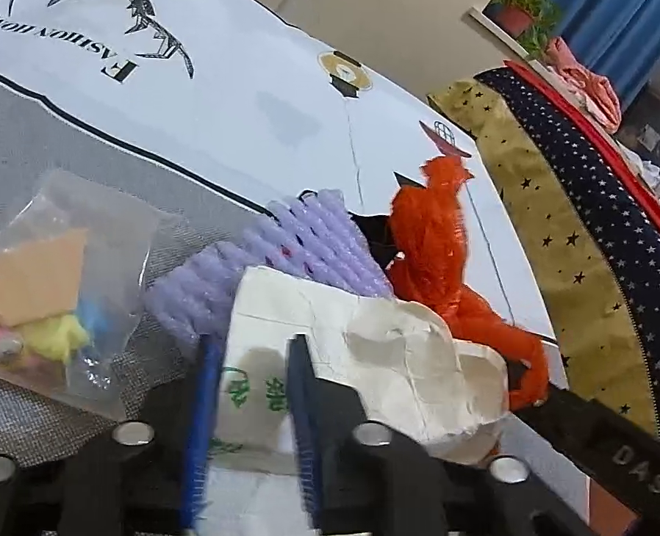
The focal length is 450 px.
Question: Locate a folded white paper bag and estimate the distance from the camera (m).
Answer: [254, 395], 0.114 meters

Question: Which one is closer to the lens, point [427, 147] or the ridged lilac foam sheet at [292, 256], in this image?
Answer: The ridged lilac foam sheet at [292, 256] sits closer.

